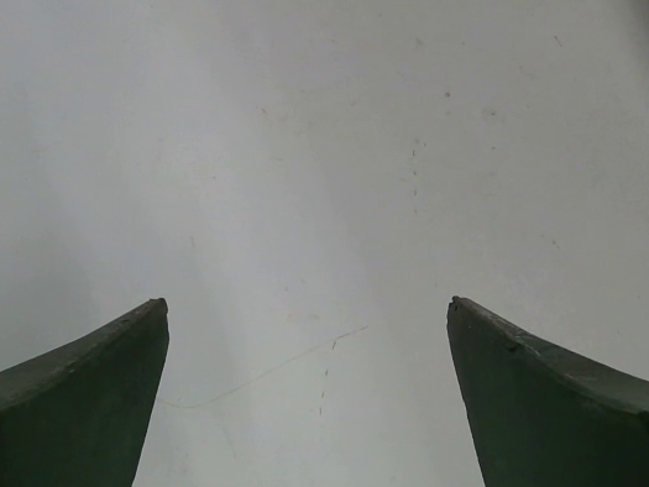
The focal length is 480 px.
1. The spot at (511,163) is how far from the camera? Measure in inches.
Around 14.7 inches.
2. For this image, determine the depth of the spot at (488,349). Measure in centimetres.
The camera is 11.6 centimetres from the spot at (488,349).
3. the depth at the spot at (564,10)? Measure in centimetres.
Around 40.3 centimetres.
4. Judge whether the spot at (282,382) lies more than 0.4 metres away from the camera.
No
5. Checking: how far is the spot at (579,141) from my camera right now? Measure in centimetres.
I'd estimate 37.9 centimetres.
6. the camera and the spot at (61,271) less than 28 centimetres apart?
No
